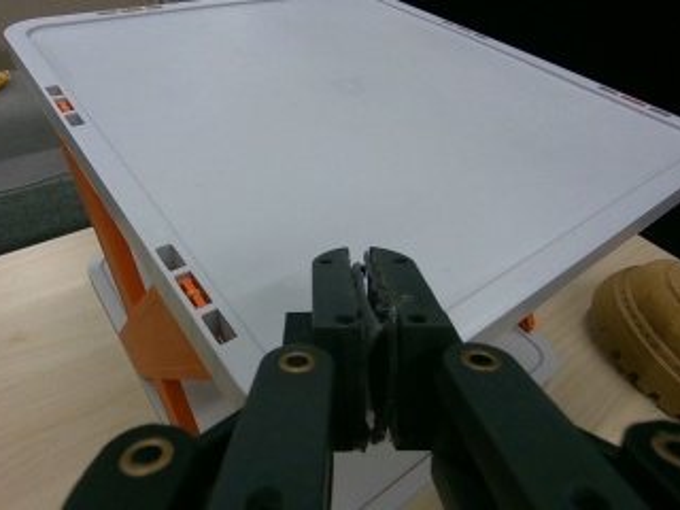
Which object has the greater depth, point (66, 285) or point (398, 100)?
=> Point (66, 285).
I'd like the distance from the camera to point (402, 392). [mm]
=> Approx. 77 mm.
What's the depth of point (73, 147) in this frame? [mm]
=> Approx. 158 mm.
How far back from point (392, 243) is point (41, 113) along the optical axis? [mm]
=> Approx. 1519 mm.
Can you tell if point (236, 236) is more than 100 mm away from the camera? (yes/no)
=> Yes.
